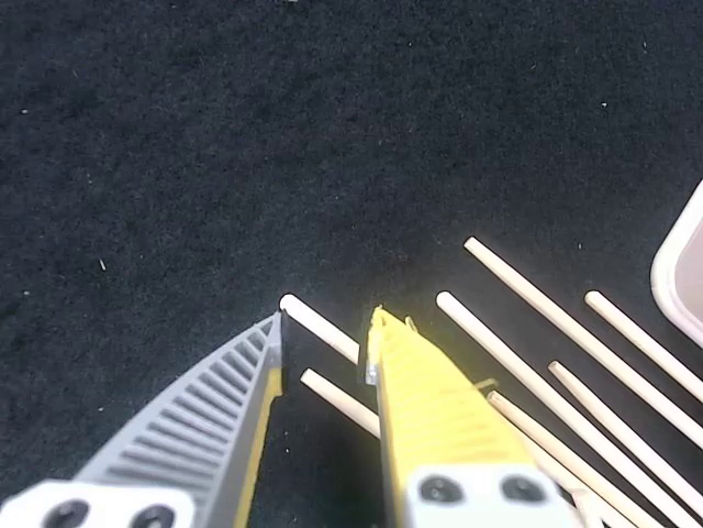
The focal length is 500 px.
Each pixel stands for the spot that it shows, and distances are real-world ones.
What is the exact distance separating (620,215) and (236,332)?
0.481 feet

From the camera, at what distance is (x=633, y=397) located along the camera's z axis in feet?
0.572

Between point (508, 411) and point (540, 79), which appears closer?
point (508, 411)

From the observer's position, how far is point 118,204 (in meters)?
0.162

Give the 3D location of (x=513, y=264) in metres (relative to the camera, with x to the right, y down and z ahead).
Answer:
(0.062, 0.002, 0.178)

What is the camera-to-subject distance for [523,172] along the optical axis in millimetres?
186

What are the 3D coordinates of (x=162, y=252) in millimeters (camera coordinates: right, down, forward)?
(-57, -2, 161)

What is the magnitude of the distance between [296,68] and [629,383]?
161 mm

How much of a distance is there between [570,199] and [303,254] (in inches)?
4.01

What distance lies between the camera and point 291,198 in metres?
0.171

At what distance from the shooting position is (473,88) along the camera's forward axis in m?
0.190

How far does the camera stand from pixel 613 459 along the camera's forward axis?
0.168m

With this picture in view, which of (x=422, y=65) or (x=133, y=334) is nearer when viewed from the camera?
(x=133, y=334)

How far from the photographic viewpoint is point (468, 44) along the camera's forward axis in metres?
0.193

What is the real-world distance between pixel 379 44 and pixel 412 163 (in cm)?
4.8

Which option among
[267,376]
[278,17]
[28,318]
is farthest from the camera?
[278,17]

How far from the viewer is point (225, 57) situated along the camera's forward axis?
178 millimetres

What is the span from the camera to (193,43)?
0.177m

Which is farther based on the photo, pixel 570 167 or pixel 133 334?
pixel 570 167

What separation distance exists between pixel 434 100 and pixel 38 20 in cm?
14.1

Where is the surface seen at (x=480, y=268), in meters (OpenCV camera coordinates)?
(0.050, 0.004, 0.176)

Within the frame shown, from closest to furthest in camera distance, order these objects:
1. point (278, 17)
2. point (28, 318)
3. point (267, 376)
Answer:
point (267, 376) < point (28, 318) < point (278, 17)

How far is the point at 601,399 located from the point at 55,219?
0.624 feet
